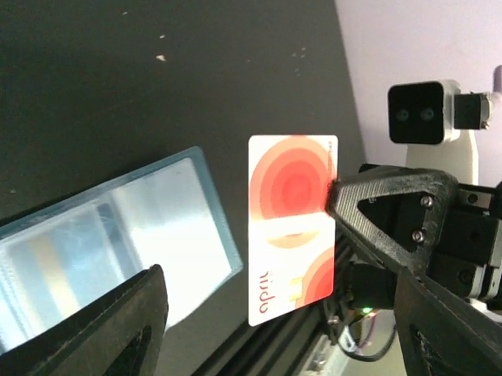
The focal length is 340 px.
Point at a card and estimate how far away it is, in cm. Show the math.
Position in the image: (292, 168)
Edge pixels: (291, 310), (293, 136)
Size in pixels = √((293 - 291)² + (310 - 136)²) = 174 px
Real size ≈ 9.0 cm
Distance from the camera = focal length · real size / size in pixels = 340 · 9.0 / 174 = 17.6 cm
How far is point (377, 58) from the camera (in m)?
0.717
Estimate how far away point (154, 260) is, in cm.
20.7
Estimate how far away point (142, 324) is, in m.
0.080
